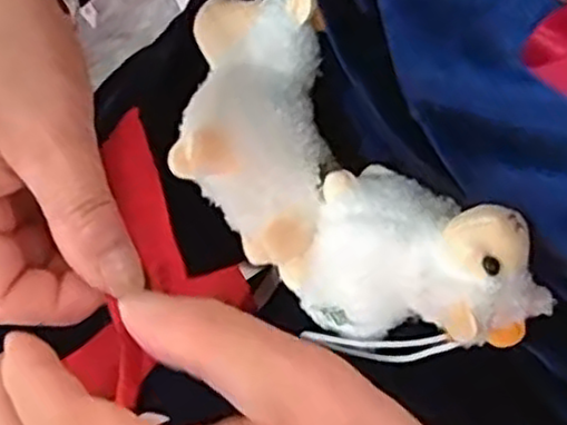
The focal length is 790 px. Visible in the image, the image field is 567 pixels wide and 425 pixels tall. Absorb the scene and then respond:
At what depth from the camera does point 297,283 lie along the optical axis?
14.46 inches

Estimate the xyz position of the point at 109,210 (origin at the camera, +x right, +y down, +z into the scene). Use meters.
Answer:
(-0.057, -0.001, 0.258)

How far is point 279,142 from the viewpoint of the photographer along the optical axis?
348mm

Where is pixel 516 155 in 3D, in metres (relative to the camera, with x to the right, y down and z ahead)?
(0.091, -0.022, 0.312)

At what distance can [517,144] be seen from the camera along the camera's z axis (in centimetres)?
30.9

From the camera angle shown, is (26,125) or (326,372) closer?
(326,372)

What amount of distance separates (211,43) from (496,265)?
0.161 metres

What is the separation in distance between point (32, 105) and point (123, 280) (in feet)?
0.208

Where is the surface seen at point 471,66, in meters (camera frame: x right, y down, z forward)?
(0.071, -0.055, 0.302)

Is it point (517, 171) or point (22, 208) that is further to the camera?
point (517, 171)

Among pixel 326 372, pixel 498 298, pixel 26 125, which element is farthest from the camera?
pixel 498 298

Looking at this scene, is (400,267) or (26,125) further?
(400,267)

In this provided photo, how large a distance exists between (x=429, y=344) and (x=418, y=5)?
0.151 m

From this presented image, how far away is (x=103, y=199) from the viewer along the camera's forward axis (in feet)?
0.844

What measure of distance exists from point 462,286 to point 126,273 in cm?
13.6

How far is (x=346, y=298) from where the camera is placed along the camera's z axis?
347 mm

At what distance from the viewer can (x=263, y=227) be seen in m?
0.362

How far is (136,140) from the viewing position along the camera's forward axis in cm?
28.6

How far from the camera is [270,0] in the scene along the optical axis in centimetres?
36.0

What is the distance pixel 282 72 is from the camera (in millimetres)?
357

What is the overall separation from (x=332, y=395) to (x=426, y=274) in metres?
0.128

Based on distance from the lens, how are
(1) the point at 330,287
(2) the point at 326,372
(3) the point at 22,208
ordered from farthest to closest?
(1) the point at 330,287 → (3) the point at 22,208 → (2) the point at 326,372

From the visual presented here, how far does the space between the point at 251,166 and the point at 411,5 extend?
96 millimetres
